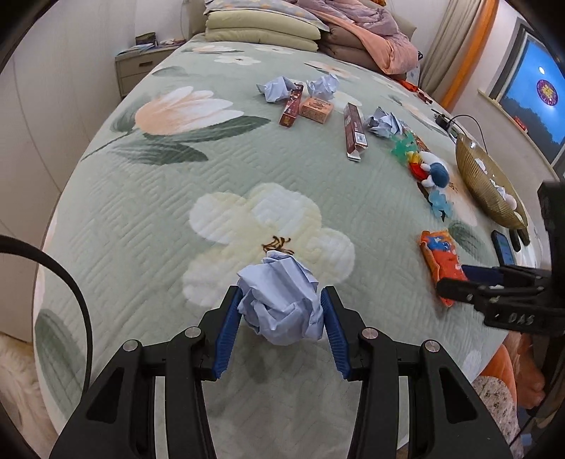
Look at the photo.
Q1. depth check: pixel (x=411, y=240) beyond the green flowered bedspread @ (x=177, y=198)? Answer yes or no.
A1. yes

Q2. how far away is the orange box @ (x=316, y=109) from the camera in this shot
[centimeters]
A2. 26.7 centimetres

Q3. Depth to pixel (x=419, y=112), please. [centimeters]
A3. 55.1 centimetres

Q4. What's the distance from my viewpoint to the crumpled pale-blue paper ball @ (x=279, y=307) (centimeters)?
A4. 9.2 centimetres

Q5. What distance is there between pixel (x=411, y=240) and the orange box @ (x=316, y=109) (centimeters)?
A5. 21.3 centimetres

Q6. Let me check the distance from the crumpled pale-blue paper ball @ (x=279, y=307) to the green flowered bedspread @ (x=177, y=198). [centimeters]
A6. 12.9 centimetres

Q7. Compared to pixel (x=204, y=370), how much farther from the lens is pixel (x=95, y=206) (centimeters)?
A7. 8.6 centimetres

